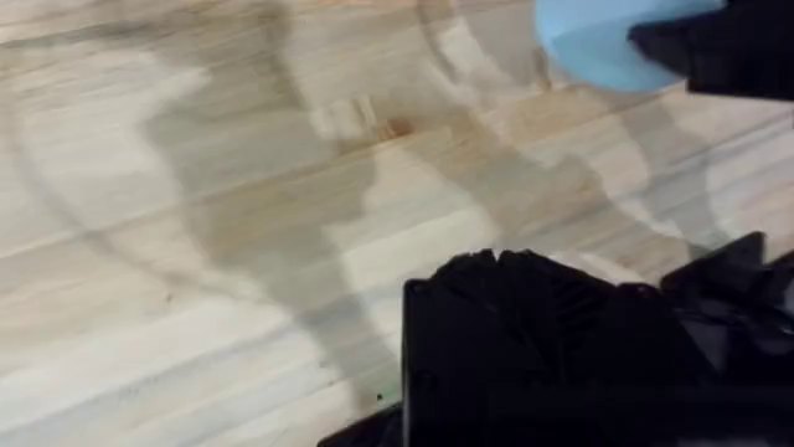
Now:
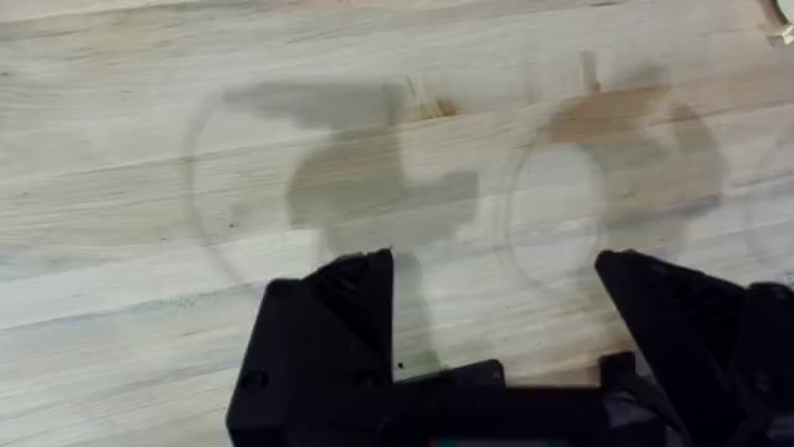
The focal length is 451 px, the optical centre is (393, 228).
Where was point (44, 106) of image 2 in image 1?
out of view
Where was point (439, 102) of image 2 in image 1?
[392, 122]
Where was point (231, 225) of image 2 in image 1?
[168, 299]
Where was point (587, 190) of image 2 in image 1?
[546, 191]
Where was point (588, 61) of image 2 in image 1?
[539, 57]
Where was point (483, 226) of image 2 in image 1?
[449, 245]
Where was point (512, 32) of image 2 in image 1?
[463, 34]
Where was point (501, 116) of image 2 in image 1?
[458, 128]
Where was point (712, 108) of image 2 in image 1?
[654, 92]
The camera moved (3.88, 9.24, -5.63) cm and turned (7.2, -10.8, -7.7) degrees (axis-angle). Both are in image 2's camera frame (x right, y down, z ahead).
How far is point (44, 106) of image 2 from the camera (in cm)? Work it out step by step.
Same point in image 1: out of view, so can't triangulate
Depth by eye: about 41.6 cm
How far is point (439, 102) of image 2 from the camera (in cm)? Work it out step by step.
Same point in image 1: (392, 122)
Lens distortion: small
With the camera's turn undone = (392, 122) rotated by (-7.2, 10.8, 7.7) degrees = (487, 185)
Parallax in y = 185 - 102 = 83 px
Pixels from centre = 185 - 228 = -43 px
Depth = (focal length * move down - pixels from centre * move ahead) / parallax = (451 * 9.24 - (-43) * (-5.63)) / 83 = (4167.24 - 242.09) / 83 = 3925.15 / 83 = 47.3 cm
